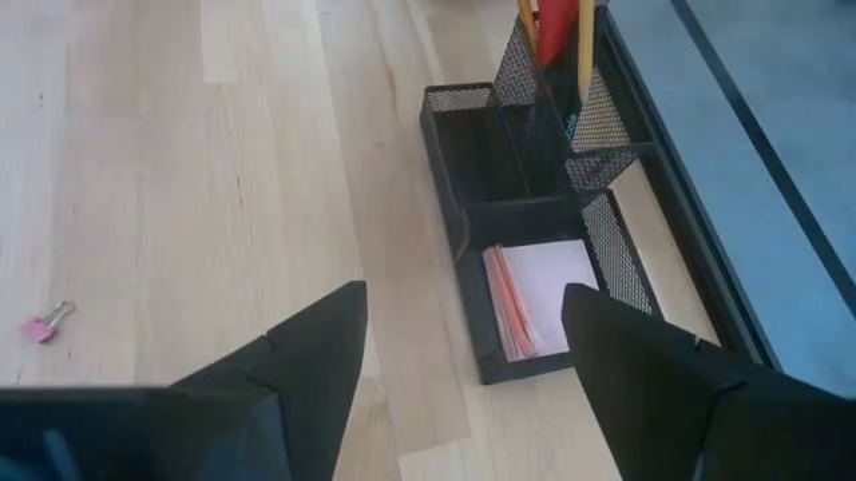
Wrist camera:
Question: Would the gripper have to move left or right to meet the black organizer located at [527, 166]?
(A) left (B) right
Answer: (B) right

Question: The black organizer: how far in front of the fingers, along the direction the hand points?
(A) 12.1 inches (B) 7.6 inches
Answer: (B) 7.6 inches

